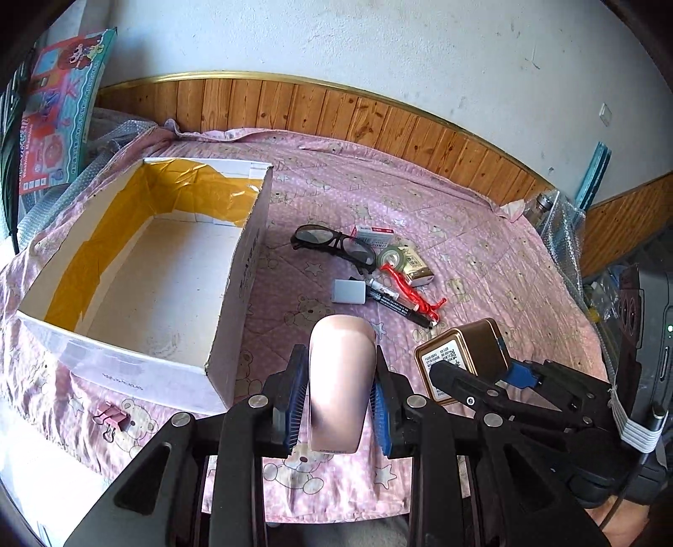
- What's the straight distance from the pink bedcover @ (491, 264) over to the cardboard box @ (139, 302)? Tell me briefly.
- About 69.3cm apart.
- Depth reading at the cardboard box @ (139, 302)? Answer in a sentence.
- I'd say 26.6cm.
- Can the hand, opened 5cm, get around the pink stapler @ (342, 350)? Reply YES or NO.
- YES
